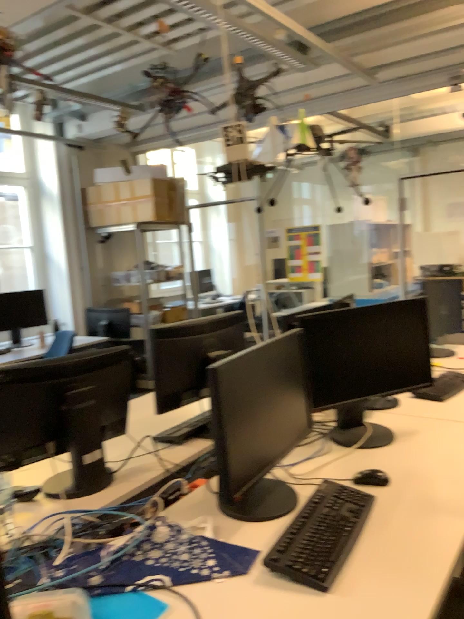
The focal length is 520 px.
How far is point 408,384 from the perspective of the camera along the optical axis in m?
2.07

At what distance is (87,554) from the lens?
1200 millimetres

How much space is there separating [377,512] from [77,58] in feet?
13.4

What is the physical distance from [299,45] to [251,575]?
3637mm

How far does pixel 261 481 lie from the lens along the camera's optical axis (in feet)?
5.45

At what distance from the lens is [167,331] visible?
2.09m

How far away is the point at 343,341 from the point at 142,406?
2.84 ft

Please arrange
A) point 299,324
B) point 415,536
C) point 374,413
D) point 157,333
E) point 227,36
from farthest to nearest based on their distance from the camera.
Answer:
point 227,36 > point 374,413 > point 157,333 > point 299,324 > point 415,536

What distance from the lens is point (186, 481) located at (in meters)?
1.77

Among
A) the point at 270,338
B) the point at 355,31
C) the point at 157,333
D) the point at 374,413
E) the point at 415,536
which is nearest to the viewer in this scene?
the point at 415,536

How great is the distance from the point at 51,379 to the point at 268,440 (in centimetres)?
76

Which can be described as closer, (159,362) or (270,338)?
(270,338)

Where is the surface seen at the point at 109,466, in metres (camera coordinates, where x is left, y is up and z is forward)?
(0.46, -0.59, 1.92)

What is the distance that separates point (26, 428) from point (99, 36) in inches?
125

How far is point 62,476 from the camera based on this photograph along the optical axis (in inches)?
76.3

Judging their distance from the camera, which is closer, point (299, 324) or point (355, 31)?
point (299, 324)

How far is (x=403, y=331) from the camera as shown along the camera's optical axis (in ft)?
6.68

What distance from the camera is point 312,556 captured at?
122 cm

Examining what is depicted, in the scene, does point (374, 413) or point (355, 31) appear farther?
point (355, 31)

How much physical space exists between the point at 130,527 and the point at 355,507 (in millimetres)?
629

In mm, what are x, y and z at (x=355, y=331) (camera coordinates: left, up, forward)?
(-460, -89, 1958)

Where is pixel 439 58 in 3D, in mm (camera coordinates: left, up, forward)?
(-1522, 1836, 3830)

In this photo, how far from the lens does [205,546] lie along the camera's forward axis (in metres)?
1.33
